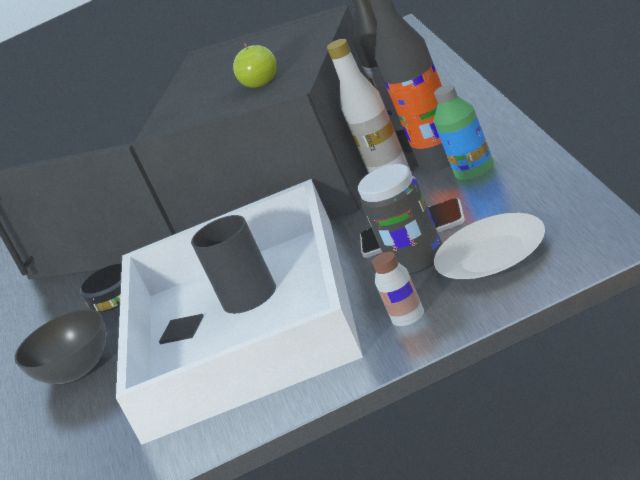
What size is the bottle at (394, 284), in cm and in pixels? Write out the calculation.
Physical span ≈ 9.6 cm
Edges: (381, 253), (411, 323)
Span in pixels = sqrt((411 - 381)^2 + (323 - 253)^2) = 76 px
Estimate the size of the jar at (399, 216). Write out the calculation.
Physical span ≈ 14.6 cm
Edges: (378, 168), (422, 270)
Span in pixels = sqrt((422 - 378)^2 + (270 - 168)^2) = 111 px
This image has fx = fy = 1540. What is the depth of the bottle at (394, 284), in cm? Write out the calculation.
Distance from the camera = focal length * physical span / span in pixels = 1540 * 9.6 / 76 = 194.5 cm
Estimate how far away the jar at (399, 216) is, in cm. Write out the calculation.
Distance from the camera = focal length * physical span / span in pixels = 1540 * 14.6 / 111 = 202.6 cm
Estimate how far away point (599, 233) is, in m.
1.946
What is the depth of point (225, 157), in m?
2.252
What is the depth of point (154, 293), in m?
2.278
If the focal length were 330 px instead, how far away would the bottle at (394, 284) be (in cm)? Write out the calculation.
Distance from the camera = focal length * physical span / span in pixels = 330 * 9.6 / 76 = 41.7 cm
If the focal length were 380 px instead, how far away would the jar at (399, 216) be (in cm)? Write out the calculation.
Distance from the camera = focal length * physical span / span in pixels = 380 * 14.6 / 111 = 50.0 cm
